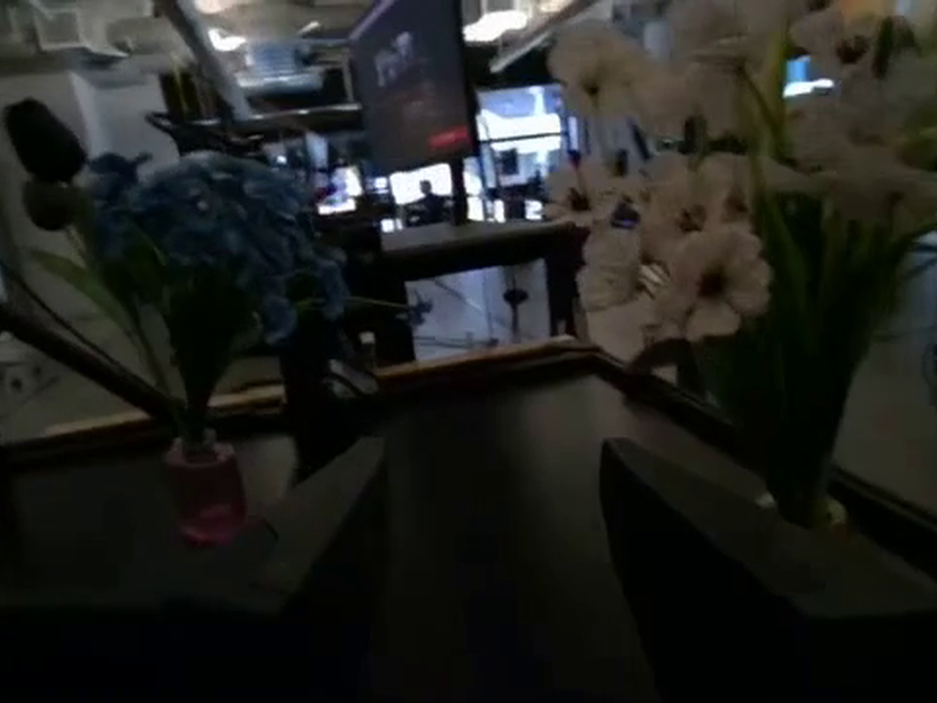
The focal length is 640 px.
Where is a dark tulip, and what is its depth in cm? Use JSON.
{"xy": [41, 139], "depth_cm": 36.0}
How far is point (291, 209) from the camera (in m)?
0.39
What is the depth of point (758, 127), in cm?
19.6
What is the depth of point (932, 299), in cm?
358.2
